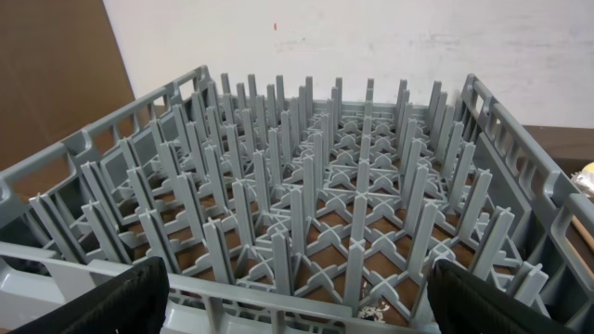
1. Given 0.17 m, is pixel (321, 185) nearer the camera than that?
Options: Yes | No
No
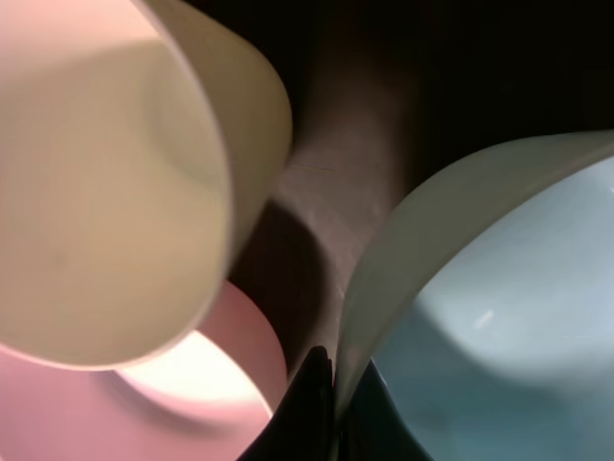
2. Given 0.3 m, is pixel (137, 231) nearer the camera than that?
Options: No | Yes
Yes
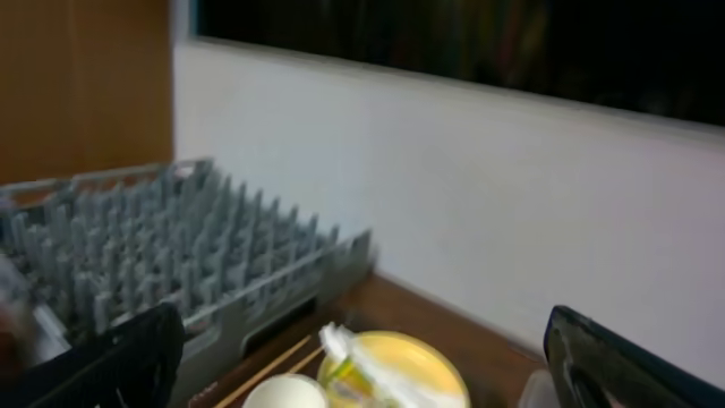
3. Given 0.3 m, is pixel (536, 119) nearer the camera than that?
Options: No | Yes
No
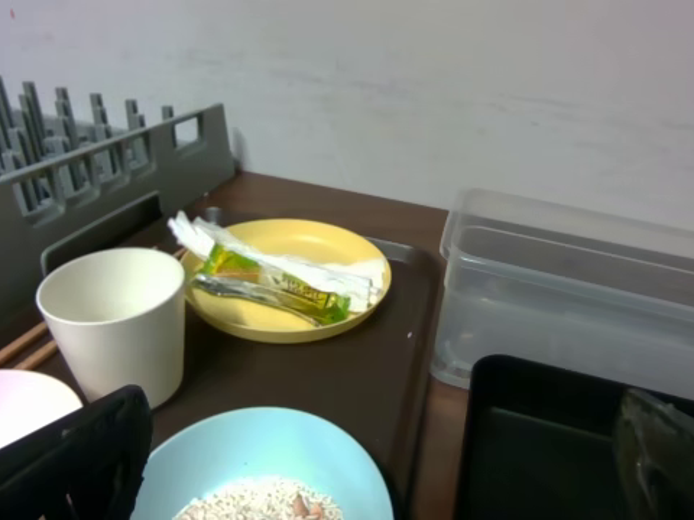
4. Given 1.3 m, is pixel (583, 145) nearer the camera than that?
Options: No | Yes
Yes
